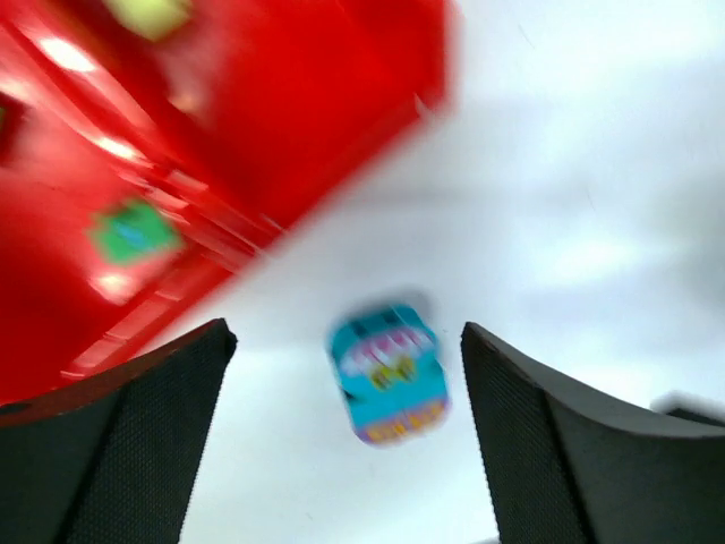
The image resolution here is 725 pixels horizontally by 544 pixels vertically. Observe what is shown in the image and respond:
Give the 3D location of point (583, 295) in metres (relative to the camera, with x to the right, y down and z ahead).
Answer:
(0.156, 0.014, 0.308)

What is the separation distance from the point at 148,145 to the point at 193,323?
0.10 metres

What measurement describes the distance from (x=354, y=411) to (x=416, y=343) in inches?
2.15

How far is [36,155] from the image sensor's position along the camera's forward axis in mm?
206

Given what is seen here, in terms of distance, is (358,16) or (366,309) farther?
(366,309)

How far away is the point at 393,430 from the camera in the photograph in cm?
26.9

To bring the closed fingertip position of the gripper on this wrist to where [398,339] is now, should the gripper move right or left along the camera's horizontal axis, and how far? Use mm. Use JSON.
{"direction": "right", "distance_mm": 27}

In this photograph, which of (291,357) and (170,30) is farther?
(291,357)

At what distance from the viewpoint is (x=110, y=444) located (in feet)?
0.27

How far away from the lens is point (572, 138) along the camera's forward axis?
0.27 m

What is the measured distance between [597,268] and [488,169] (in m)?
0.11

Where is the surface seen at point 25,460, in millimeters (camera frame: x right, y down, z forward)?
(-47, 26, 62)

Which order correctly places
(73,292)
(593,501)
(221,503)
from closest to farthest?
(593,501) < (73,292) < (221,503)

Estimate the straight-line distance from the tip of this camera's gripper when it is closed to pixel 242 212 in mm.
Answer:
85

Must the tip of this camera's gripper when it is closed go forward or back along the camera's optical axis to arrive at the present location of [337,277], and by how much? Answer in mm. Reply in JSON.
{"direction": "forward", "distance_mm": 113}

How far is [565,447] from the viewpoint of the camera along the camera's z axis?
73 millimetres

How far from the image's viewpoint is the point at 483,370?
123mm

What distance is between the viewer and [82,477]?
74 mm

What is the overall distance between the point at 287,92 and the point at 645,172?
233 millimetres

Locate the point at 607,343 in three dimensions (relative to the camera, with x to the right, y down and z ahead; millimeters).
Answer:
(184, 52, 328)

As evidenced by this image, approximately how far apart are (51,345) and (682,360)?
0.43 m

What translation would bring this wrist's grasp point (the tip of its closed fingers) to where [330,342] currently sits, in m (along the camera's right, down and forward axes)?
(-0.013, 0.024, 0.121)

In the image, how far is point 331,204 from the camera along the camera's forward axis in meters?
0.25

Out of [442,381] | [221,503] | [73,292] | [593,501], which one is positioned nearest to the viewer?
[593,501]

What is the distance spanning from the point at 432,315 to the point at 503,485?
18.3 cm

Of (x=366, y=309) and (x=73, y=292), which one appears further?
(x=366, y=309)

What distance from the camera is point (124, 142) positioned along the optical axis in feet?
0.68
